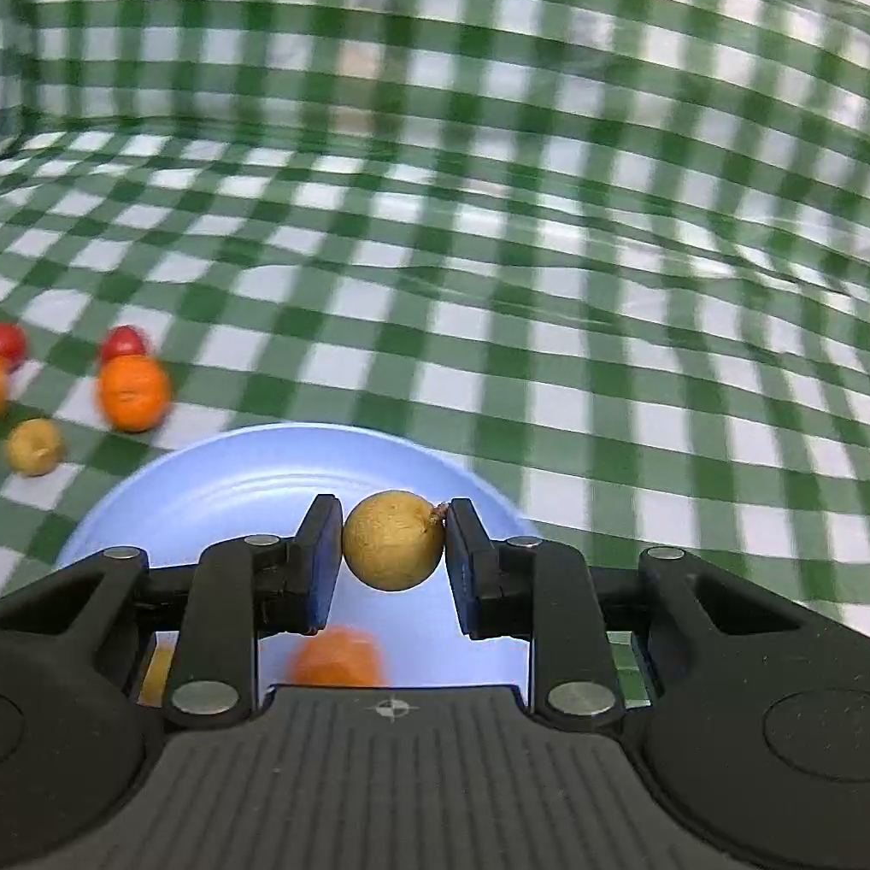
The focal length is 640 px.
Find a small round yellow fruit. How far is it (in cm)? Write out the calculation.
Position in the image: (392, 540)
Endpoints: (390, 592), (396, 489)
Apparent span = sqrt((396 - 390)^2 + (592 - 489)^2) = 103 px
Real span ≈ 2.3 cm
Distance = focal length * real span / apparent span = 640 * 2.3 / 103 = 14.3 cm
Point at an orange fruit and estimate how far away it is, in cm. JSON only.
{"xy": [338, 655], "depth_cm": 20.1}
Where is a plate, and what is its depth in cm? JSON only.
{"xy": [196, 500], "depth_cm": 26.4}
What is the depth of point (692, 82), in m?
0.45
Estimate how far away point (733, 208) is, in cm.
50.5
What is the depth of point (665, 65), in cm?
45.3
